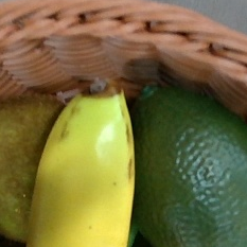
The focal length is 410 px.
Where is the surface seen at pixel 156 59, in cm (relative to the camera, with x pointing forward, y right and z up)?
(15.9, 1.3, 2.5)

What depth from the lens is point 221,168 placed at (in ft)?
0.493

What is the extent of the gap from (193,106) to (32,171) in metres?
0.067

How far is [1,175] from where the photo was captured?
0.529ft

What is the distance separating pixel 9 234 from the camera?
17.2 cm

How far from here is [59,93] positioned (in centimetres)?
19.7

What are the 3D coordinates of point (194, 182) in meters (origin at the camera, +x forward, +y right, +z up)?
(0.150, 0.026, -0.022)

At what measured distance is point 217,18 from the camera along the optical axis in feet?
0.692

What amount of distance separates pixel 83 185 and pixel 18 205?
41 mm

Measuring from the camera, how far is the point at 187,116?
6.09 inches

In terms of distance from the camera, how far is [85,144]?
0.134 meters

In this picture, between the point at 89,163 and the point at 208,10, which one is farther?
the point at 208,10

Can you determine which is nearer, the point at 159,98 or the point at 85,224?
the point at 85,224

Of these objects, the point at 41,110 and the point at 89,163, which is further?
the point at 41,110

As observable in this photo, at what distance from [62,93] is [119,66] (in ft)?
0.128

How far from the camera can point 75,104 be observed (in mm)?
141

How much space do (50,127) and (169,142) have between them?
46 mm
